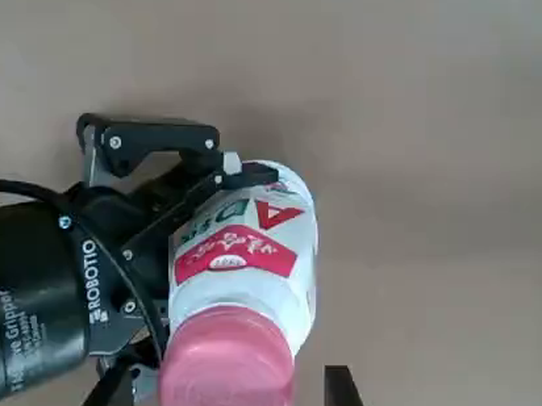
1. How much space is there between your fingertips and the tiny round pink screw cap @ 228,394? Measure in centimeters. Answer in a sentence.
The gap between the jaw tips and the tiny round pink screw cap @ 228,394 is about 1.1 centimeters.
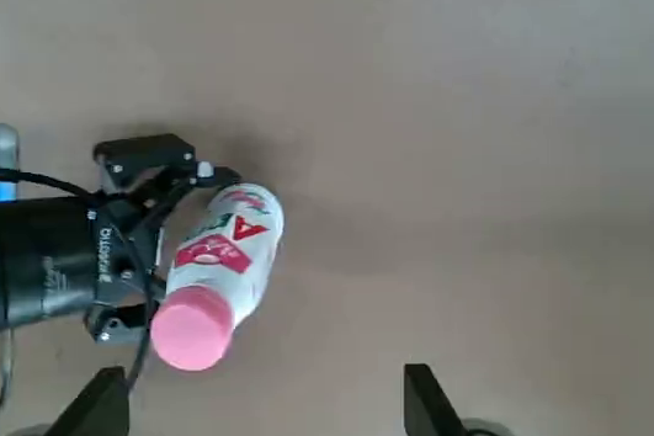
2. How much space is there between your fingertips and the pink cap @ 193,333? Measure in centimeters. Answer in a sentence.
The gap between the jaw tips and the pink cap @ 193,333 is about 9.2 centimeters.
